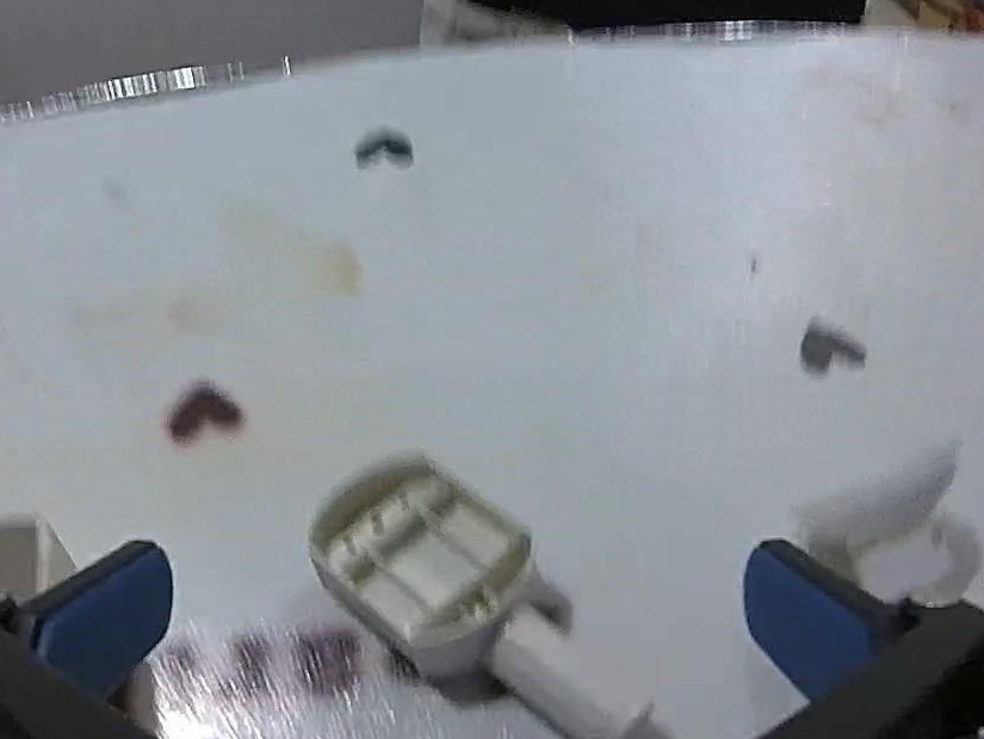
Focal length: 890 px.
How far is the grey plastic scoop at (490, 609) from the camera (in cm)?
24.1
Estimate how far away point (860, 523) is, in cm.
22.7
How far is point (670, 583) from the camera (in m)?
0.253
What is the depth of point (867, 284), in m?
0.343
